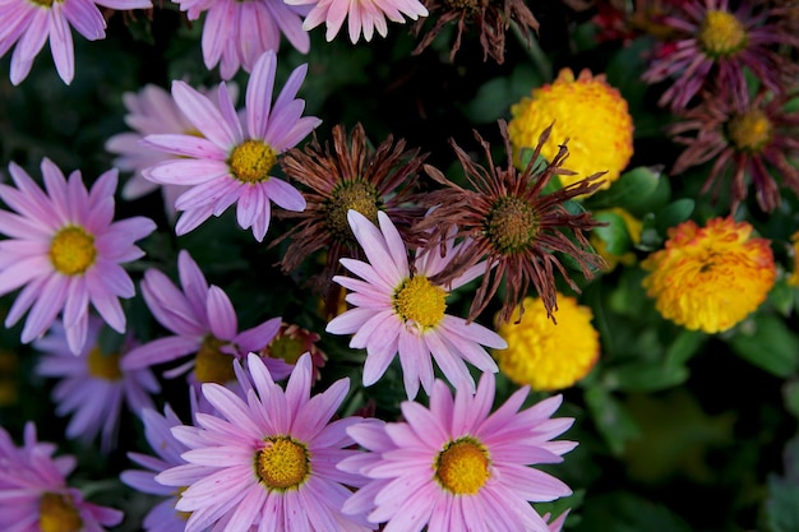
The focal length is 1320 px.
### Give me the width of the orange chrysanthemum at pixel column 710, row 274, please. I need it in cm.
roughly 3.5 centimetres

### Could a parallel gripper set to 7 centimetres close around the spent flower head at pixel column 512, row 226? True or false?
true

### Edge to edge, how wide is the flower center disc at pixel column 349, row 202? I need it in cm.
roughly 1.6 centimetres

### What distance is the orange chrysanthemum at pixel column 710, row 274 from the camera at? I need it in cm.
roughly 35.1 centimetres

### What distance separates the flower center disc at pixel column 349, row 202 from the green leaf at pixel column 627, row 190? I need it in cm.
roughly 7.9 centimetres

### distance camera the flower center disc at pixel column 349, row 202
I need it in cm.
roughly 33.6 centimetres

